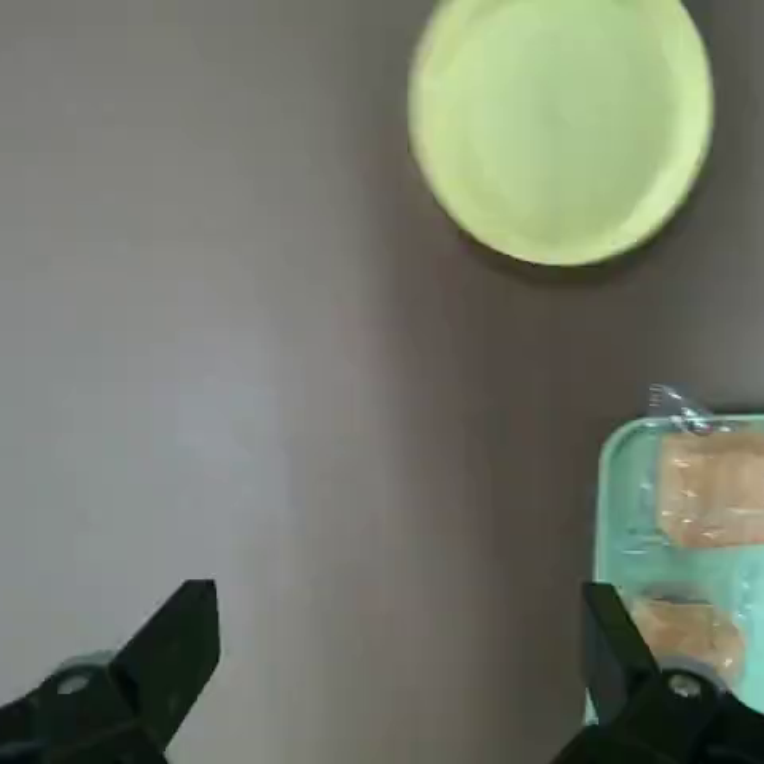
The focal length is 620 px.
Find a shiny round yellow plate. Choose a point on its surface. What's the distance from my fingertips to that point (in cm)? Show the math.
Where the fingertips would meet: pixel (402, 591), depth ≈ 15.6 cm
Shiny round yellow plate: pixel (562, 112), depth ≈ 38.6 cm
Forward = object depth − fingertip depth = 38.6 − 15.6 = 23.0 cm
Right of the fingertips ≈ 8.8 cm
Down from the fingertips ≈ -22.6 cm
Straight-line distance = √(forward² + right² + down²) = √(23.0² + 8.8² + (-22.6)²) = 33.4 cm
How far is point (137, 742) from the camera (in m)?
0.076
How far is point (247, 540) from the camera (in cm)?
42.5
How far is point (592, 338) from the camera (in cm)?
42.1
